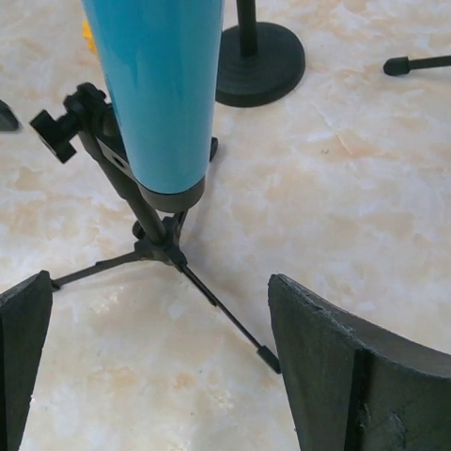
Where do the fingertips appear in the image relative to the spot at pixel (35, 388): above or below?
Above
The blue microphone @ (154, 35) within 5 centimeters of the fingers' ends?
No
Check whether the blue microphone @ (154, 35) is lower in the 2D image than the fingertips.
No
